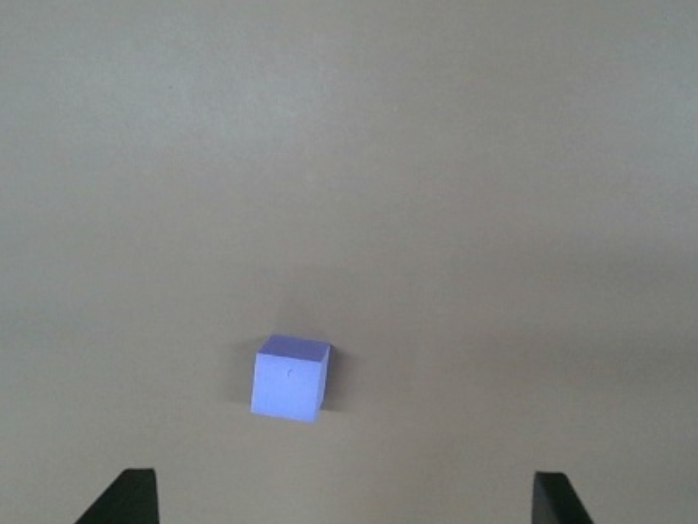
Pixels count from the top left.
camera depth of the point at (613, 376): 61.0 cm
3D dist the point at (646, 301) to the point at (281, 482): 41.1 cm
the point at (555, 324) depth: 60.8 cm
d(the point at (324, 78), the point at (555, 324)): 32.3 cm
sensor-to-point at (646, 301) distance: 59.5 cm
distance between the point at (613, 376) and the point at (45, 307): 57.6 cm
